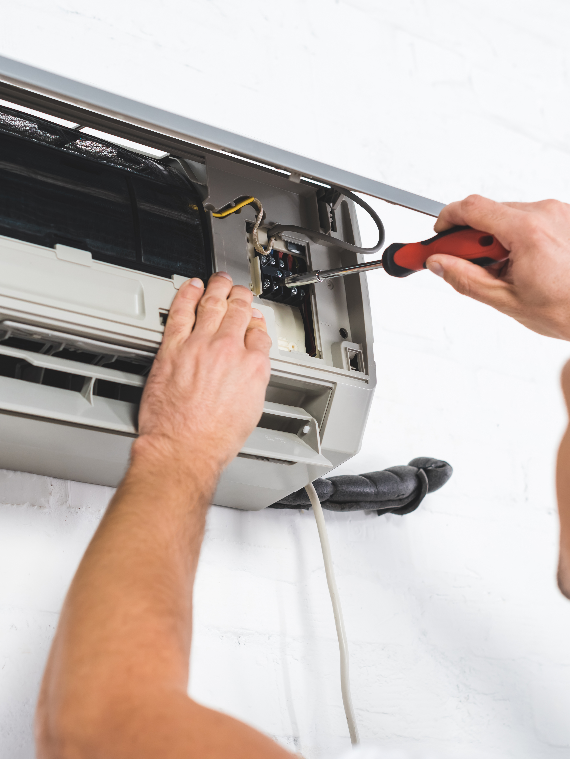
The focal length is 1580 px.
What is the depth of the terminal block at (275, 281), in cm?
128.6
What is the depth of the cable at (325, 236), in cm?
127.3
